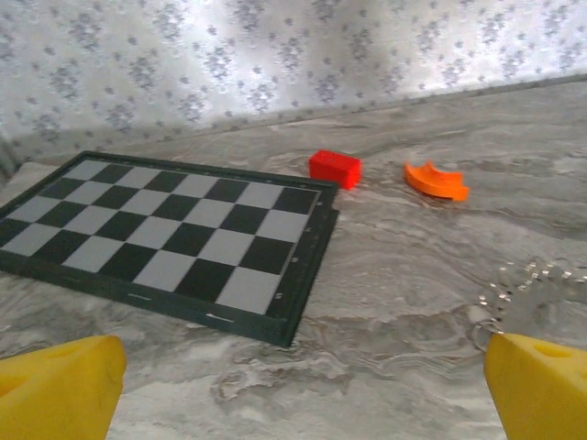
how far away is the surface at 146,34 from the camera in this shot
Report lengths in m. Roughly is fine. That's 0.52 metres.
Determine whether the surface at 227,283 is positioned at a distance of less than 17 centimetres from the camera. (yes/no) no
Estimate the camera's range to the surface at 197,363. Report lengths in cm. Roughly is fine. Close to 29 centimetres.
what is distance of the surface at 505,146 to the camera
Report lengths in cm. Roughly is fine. Around 50 centimetres.
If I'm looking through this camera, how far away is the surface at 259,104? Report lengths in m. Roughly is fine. Roughly 0.61 metres from the viewpoint.
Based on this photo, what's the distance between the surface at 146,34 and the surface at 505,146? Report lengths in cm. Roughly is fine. Best guess: 54 centimetres.
